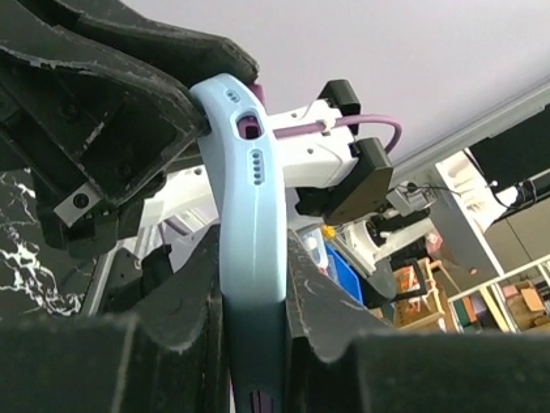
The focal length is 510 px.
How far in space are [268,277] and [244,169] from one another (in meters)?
0.023

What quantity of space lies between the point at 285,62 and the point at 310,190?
0.384 metres

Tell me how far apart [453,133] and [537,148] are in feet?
0.632

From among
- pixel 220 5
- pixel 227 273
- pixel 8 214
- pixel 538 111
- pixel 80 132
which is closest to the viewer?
pixel 227 273

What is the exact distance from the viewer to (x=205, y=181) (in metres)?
0.368

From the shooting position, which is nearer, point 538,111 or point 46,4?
point 46,4

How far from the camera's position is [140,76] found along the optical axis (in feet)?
0.439

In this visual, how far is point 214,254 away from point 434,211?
117.7cm

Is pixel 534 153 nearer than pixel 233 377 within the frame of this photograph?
No

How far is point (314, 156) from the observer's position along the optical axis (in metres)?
0.396

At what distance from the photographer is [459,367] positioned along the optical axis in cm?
3.4

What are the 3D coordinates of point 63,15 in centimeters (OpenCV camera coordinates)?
(-7.2, -6.5, 16.7)

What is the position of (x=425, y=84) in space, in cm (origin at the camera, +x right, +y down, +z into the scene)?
(24.9, -20.3, 83.6)

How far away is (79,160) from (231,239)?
100 mm

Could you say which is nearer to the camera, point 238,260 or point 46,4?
point 238,260

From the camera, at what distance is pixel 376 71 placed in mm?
817

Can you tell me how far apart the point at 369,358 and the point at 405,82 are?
84.8 centimetres

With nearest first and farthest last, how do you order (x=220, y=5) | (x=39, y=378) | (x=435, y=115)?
(x=39, y=378) < (x=220, y=5) < (x=435, y=115)

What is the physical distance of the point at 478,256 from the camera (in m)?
1.149

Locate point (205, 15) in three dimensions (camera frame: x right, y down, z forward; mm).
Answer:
(-104, -286, 741)

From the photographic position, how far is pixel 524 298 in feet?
12.657

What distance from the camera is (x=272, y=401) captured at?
10.0cm

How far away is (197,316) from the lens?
3.24 inches
